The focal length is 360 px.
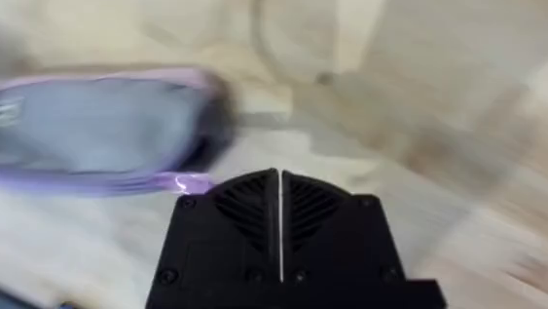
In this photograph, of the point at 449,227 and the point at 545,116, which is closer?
the point at 545,116

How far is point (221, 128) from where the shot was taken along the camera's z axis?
0.30m

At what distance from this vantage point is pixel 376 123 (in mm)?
269

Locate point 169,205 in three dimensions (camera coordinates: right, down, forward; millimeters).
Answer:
(-105, 51, 359)

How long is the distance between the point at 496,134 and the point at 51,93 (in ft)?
1.06

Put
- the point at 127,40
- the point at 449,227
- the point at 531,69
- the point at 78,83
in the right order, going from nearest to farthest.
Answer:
the point at 531,69 → the point at 78,83 → the point at 127,40 → the point at 449,227

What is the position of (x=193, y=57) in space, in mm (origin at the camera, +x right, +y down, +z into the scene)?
(-62, -75, 274)

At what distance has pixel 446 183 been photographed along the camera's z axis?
0.28 meters

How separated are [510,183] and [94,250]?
0.43 m

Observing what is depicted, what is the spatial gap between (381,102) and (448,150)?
0.06 meters

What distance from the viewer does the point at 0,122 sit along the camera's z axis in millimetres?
272

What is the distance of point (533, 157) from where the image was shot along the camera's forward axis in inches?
10.15

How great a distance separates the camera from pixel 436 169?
278 mm

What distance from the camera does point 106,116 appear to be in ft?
0.81

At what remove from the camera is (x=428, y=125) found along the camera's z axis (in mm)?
262

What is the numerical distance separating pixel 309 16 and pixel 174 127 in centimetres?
11.8
